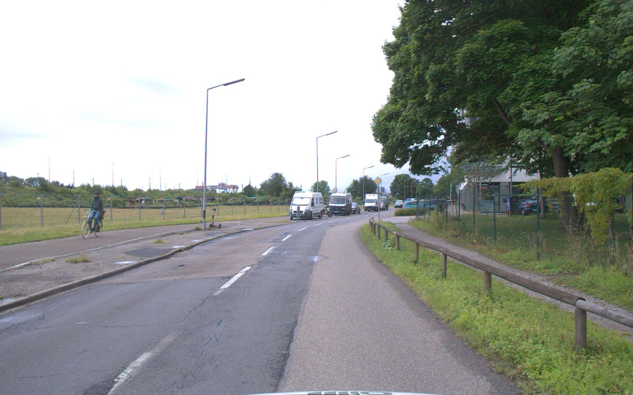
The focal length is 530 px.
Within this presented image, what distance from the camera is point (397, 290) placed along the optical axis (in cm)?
895

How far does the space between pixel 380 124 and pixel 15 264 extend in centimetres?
1612

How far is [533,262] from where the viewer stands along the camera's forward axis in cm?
1145

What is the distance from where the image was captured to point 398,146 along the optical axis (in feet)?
81.9

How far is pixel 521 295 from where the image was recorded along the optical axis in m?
7.75

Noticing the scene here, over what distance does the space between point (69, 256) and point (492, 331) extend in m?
14.3

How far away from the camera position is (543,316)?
5936 mm

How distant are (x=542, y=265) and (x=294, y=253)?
7337 millimetres

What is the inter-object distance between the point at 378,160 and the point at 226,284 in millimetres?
17624

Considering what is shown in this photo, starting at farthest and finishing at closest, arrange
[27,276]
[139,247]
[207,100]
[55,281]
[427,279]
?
[207,100] > [139,247] > [27,276] > [55,281] > [427,279]

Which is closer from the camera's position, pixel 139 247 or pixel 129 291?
pixel 129 291

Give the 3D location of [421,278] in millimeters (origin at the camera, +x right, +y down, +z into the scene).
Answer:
(1782, 1426, 9472)

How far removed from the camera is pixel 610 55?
42.9 feet

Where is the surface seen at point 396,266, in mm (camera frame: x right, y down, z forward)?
(1645, 1526, 11763)

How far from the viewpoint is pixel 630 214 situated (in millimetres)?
8535

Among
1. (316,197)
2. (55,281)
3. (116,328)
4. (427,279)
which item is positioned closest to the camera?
(116,328)

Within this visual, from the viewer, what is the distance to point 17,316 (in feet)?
25.8

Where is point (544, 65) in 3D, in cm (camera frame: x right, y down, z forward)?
(650, -361, 1556)

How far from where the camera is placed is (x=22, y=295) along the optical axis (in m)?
9.41

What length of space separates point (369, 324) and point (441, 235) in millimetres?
16139

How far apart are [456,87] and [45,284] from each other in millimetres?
15963

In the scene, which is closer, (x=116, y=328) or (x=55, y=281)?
(x=116, y=328)

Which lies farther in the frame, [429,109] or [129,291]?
[429,109]
